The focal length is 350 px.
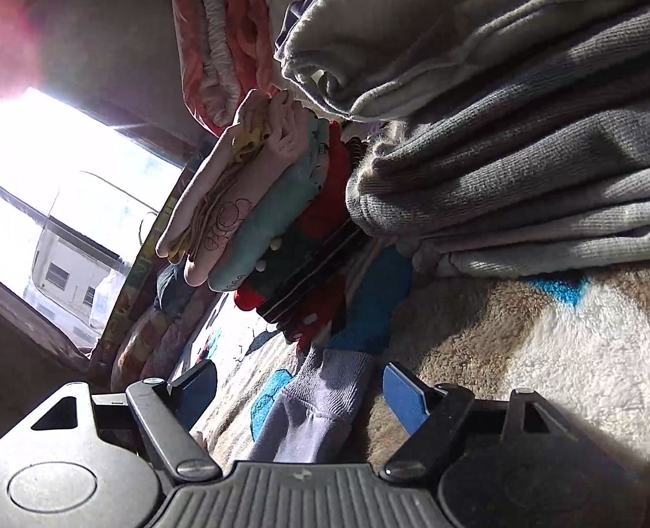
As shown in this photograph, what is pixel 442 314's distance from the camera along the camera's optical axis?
0.170 meters

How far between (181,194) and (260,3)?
4.040 ft

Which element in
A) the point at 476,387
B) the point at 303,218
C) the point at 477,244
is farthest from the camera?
the point at 303,218

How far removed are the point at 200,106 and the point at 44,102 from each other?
5.265 feet

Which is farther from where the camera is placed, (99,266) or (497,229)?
(99,266)

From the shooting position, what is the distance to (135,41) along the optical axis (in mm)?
1438

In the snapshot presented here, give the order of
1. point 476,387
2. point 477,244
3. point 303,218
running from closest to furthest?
point 476,387 → point 477,244 → point 303,218

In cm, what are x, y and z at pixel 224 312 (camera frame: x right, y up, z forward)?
(-23.6, -11.4, 80.5)

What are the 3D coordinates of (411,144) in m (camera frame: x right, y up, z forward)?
(0.041, 0.056, 0.156)

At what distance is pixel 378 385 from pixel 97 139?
2.053m

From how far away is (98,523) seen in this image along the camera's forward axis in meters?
0.034

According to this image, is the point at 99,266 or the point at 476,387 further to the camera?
the point at 99,266

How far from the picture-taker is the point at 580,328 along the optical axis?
104 millimetres

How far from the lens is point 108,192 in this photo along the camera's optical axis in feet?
5.427

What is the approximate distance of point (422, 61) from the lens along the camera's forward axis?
0.142 meters

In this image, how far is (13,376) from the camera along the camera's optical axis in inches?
61.28

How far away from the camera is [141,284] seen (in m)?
1.685

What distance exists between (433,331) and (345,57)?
154mm

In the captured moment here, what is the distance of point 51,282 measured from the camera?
1.646 m

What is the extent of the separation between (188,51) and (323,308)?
0.746m

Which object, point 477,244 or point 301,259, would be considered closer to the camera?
point 477,244

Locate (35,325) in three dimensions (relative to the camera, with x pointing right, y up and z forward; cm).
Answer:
(-165.2, -33.0, 150.6)

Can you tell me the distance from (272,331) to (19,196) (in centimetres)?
213.8
